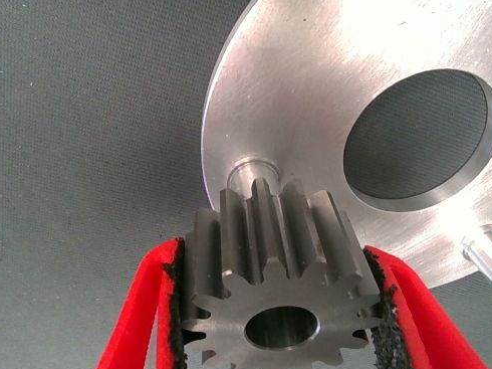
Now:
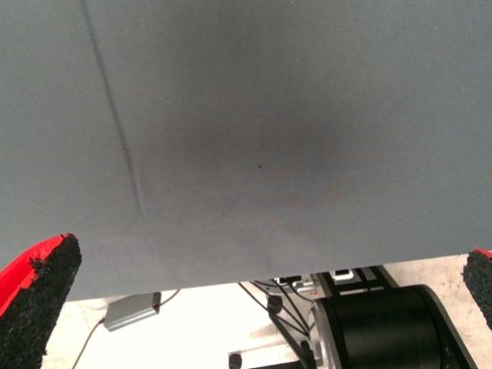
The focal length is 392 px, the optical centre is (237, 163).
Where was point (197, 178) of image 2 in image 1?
out of view
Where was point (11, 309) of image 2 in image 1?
on the gripper
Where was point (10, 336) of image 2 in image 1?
on the gripper
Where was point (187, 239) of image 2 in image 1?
out of view
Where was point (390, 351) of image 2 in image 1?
out of view
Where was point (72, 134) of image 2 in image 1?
out of view
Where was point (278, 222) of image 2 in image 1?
out of view
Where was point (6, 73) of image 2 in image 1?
out of view
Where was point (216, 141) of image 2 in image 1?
out of view
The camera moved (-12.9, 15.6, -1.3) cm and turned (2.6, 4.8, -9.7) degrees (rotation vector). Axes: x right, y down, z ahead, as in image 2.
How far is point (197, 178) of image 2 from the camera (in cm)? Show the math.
In image 1: out of view, so can't triangulate
Estimated depth ≈ 21.4 cm
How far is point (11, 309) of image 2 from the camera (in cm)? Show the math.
In image 1: it moves with the camera, so can't triangulate
Estimated depth ≈ 6.8 cm
